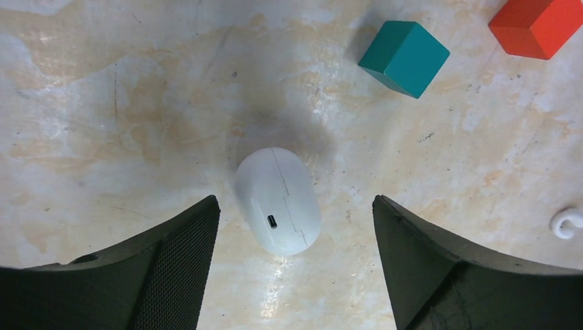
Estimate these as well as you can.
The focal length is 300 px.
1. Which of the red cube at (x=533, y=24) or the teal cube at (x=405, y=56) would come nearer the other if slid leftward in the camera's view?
the red cube
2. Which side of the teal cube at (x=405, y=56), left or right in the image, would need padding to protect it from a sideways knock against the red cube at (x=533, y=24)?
right
